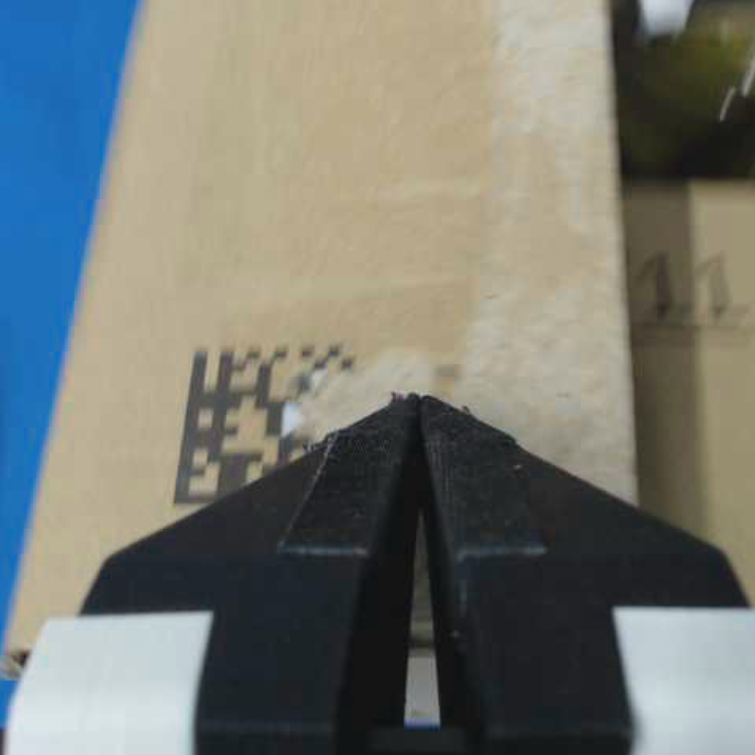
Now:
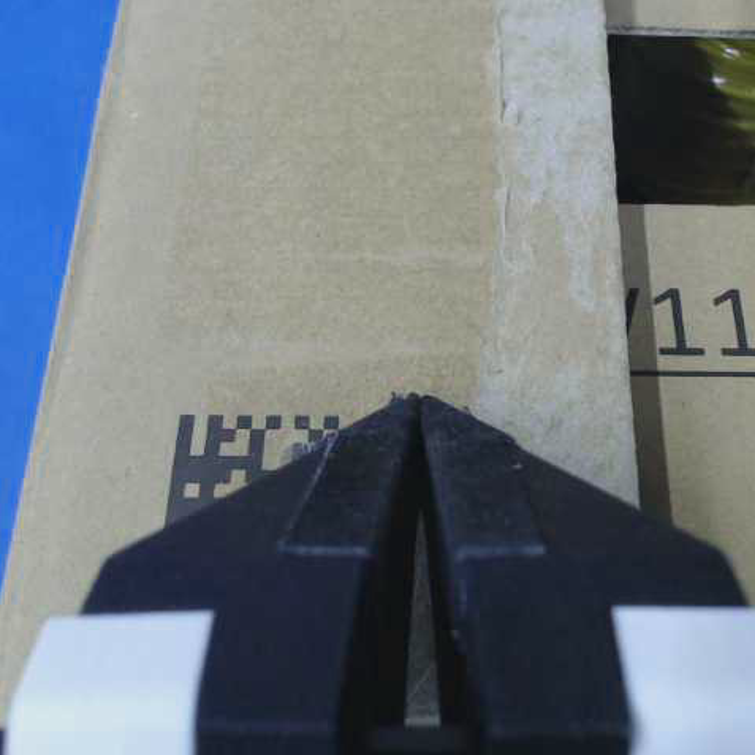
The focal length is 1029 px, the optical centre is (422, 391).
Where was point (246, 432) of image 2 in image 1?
[255, 363]
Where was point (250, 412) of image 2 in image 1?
[260, 343]
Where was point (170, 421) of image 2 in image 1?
[185, 357]
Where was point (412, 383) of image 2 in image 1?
[410, 311]
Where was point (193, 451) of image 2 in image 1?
[207, 385]
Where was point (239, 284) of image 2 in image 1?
[250, 226]
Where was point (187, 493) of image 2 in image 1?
[201, 421]
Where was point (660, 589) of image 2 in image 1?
on the gripper
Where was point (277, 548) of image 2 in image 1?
on the gripper
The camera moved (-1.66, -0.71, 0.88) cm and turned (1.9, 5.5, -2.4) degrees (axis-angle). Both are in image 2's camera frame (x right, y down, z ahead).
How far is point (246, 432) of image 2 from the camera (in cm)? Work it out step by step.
Match in image 1: (255, 363)
Lens distortion: small
Without the rotation = (255, 363) rotated by (-1.9, -5.5, 2.4) degrees = (152, 388)
Parallax in x = 152 - 246 = -94 px
Pixels from centre = 152 - 422 = -270 px
Depth = (focal length * move right - pixels from centre * move ahead) / parallax = (1029 * (-1.66) - (-270) * 0.88) / (-94) = (-1708.14 - (-237.6)) / (-94) = -1470.54 / (-94) = 15.6 cm
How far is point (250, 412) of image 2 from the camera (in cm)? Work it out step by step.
Match in image 1: (260, 343)
Lens distortion: small
Without the rotation = (260, 343) rotated by (-1.9, -5.5, 2.4) degrees = (159, 368)
Parallax in x = 159 - 250 = -91 px
Pixels from centre = 159 - 422 = -263 px
Depth = (focal length * move right - pixels from centre * move ahead) / parallax = (1029 * (-1.66) - (-263) * 0.88) / (-91) = (-1708.14 - (-231.44)) / (-91) = -1476.7 / (-91) = 16.2 cm
